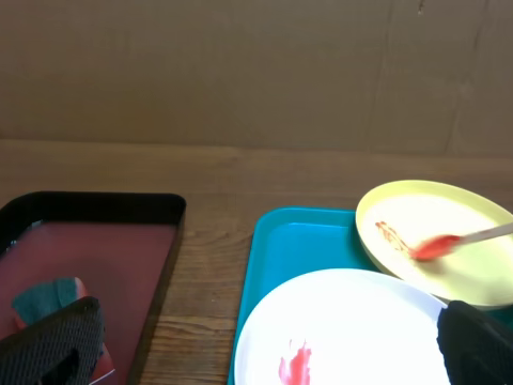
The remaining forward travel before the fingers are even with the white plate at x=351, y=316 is 14.8 centimeters.
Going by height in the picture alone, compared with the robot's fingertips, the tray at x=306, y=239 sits higher.
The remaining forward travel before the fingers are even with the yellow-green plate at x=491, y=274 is 20.3 centimeters.
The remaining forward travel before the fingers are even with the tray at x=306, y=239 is 26.1 centimeters.
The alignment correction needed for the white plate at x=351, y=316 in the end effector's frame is 6.7 centimeters to the right and 15.0 centimeters down.
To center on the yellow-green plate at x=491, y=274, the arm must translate right.
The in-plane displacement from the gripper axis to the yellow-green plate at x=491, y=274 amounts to 21.8 centimeters to the right and 15.1 centimeters down.
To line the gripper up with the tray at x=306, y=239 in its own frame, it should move 3.8 centimeters to the right and 14.7 centimeters down.
